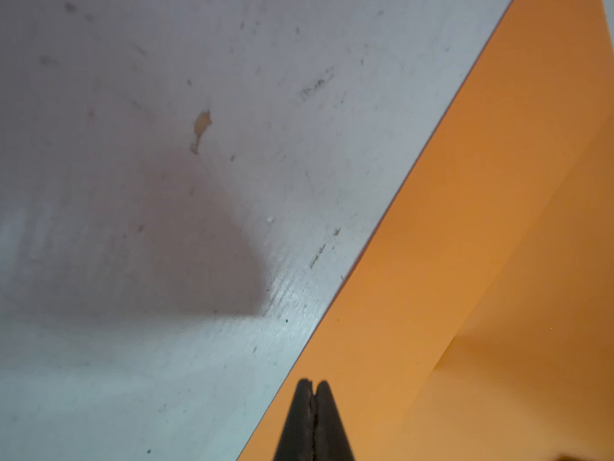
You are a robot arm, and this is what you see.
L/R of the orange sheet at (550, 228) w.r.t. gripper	Right
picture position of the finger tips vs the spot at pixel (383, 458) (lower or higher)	Higher
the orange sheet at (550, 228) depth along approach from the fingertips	3.3in
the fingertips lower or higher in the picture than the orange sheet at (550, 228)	Lower
